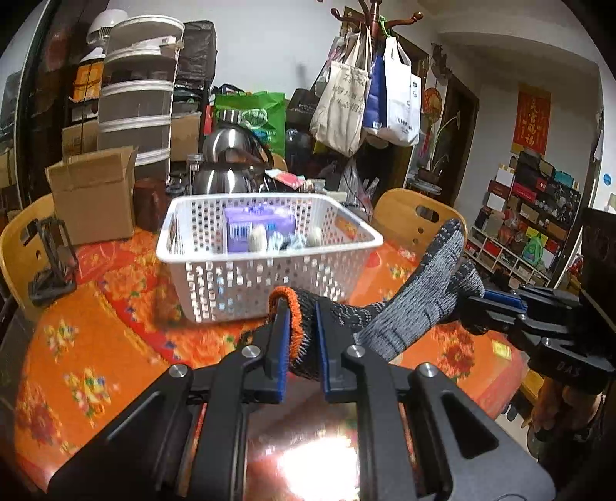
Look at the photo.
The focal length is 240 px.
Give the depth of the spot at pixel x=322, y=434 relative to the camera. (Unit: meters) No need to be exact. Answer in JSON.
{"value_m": 0.19}
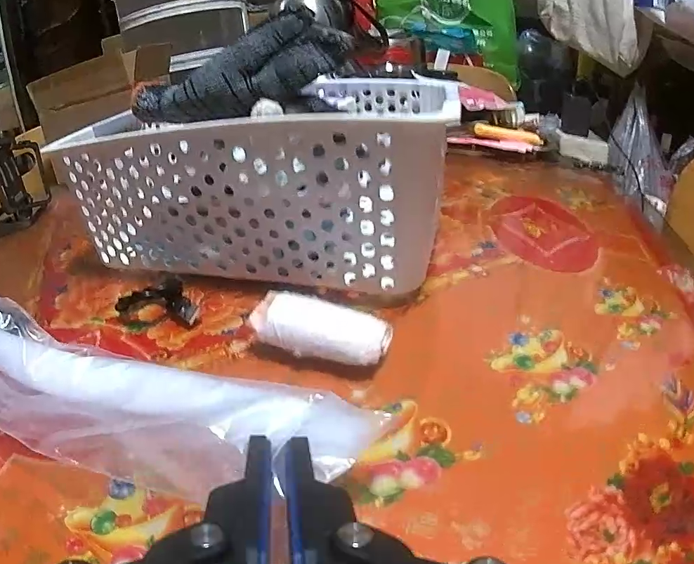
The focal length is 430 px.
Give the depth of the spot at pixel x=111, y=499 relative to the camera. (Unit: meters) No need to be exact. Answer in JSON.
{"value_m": 0.16}
